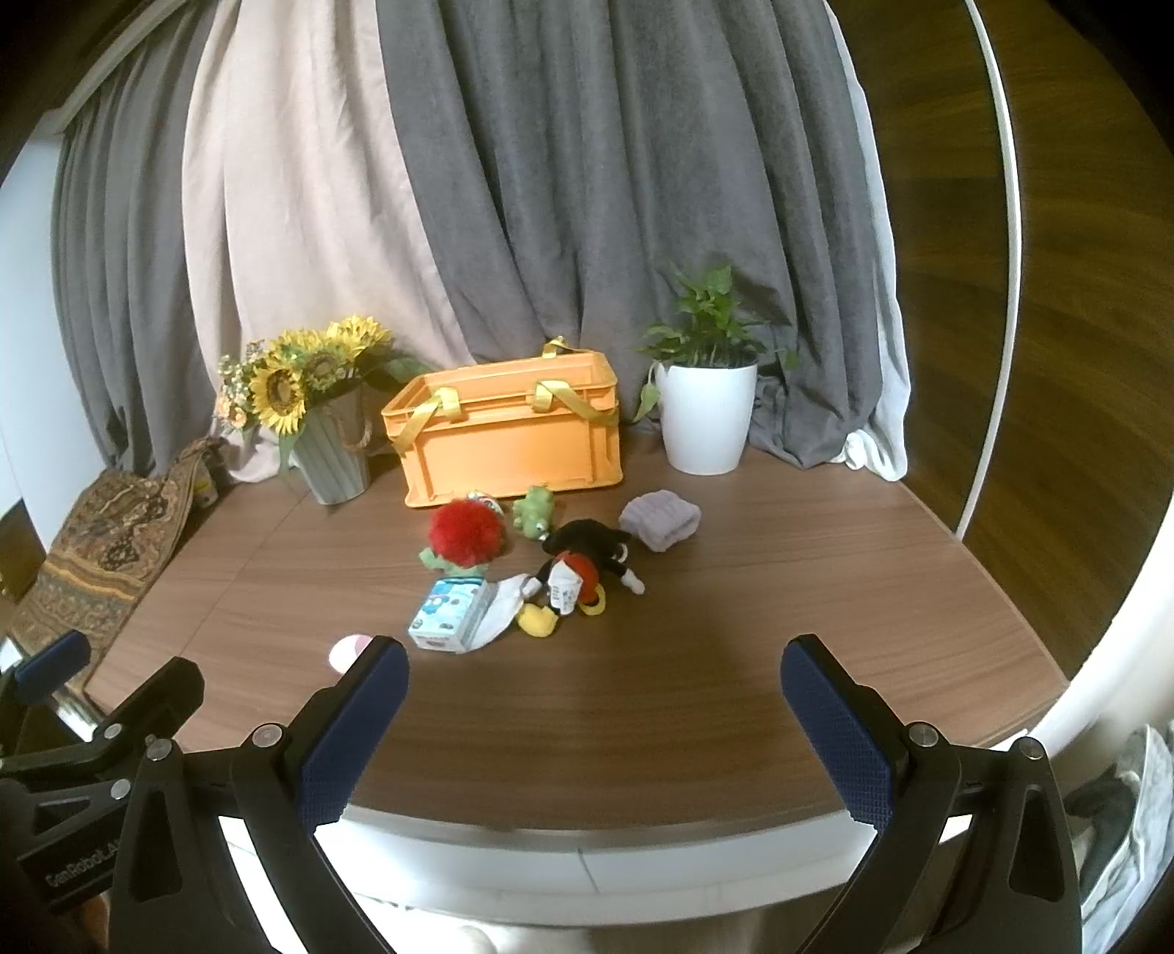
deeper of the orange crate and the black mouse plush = the orange crate
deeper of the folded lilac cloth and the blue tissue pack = the folded lilac cloth
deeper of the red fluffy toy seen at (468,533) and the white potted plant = the white potted plant
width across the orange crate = 280 millimeters
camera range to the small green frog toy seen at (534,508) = 484 millimeters
